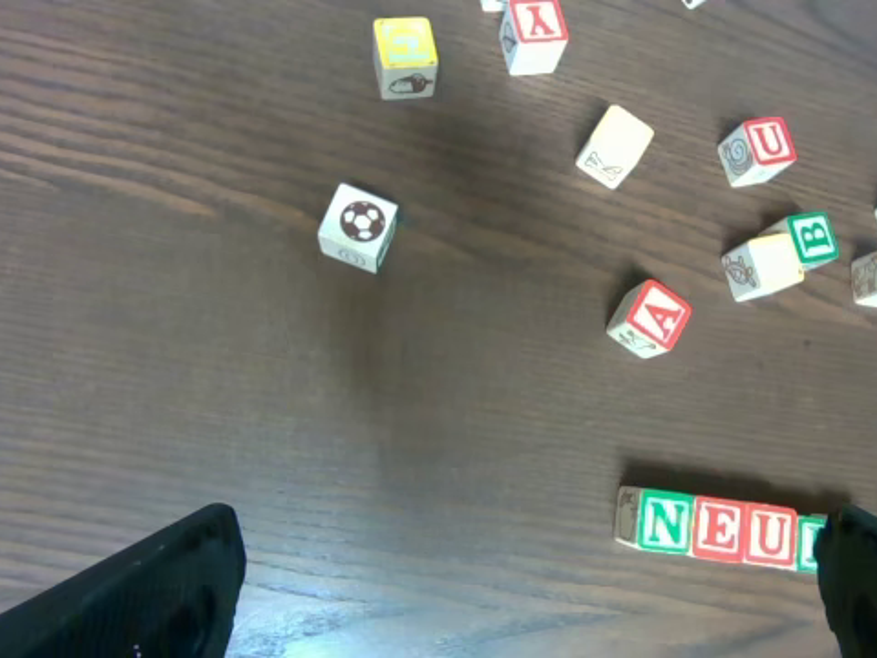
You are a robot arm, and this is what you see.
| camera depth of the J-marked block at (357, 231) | 0.288 m |
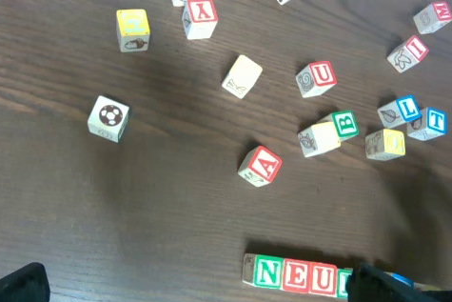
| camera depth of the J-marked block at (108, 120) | 0.288 m |
